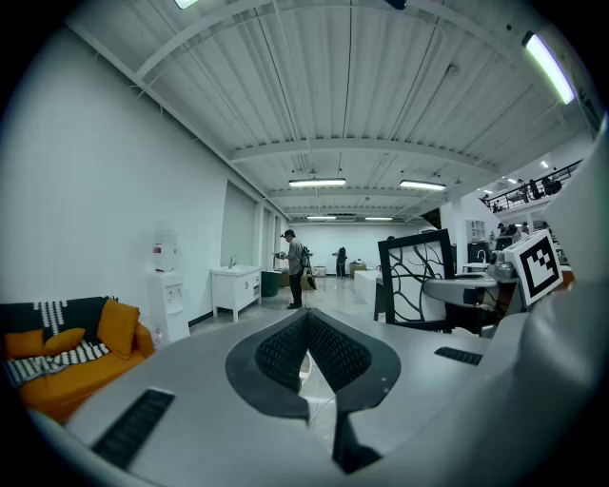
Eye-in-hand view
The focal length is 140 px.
If you measured from the camera, would the point at x=212, y=229 or the point at x=403, y=176 be closer? Tell me briefly.
It looks like the point at x=212, y=229 is nearer.
Could you check if the point at x=344, y=192 is closer to the camera than 6 feet? (Y/N)
N
Is it the case that the point at x=225, y=305 lies farther from the camera than the point at x=396, y=168? (Y/N)
N
